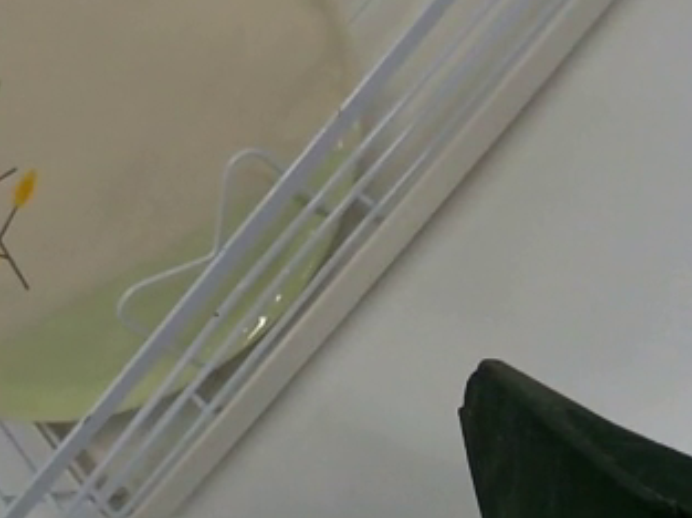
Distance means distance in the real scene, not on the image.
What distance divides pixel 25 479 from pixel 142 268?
7.04 inches

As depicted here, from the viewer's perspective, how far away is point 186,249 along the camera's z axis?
33.0 centimetres

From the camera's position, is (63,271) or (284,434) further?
(284,434)

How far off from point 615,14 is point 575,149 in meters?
0.066

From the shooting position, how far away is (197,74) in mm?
304

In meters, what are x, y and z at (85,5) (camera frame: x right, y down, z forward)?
(-0.085, -0.083, 0.273)

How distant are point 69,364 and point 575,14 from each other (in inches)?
9.83

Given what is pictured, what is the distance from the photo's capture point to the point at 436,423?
373 millimetres

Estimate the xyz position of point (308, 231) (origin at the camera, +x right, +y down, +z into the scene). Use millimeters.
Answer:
(-16, -11, 353)

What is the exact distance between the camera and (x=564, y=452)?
108mm

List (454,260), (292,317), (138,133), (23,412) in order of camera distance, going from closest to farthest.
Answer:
(138,133) → (23,412) → (292,317) → (454,260)

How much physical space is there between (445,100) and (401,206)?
49 millimetres

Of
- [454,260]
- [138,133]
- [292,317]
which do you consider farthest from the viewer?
[454,260]

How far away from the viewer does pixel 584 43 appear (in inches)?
15.78

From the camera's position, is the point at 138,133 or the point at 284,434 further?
the point at 284,434

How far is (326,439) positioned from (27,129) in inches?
7.46

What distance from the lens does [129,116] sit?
11.71 inches

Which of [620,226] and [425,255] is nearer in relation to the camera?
[620,226]

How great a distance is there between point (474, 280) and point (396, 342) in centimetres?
4.3

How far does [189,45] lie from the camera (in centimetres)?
29.8

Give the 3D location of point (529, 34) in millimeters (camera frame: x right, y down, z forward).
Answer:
(74, -92, 365)

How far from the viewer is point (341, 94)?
0.338 metres

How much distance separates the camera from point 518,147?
39.7 centimetres
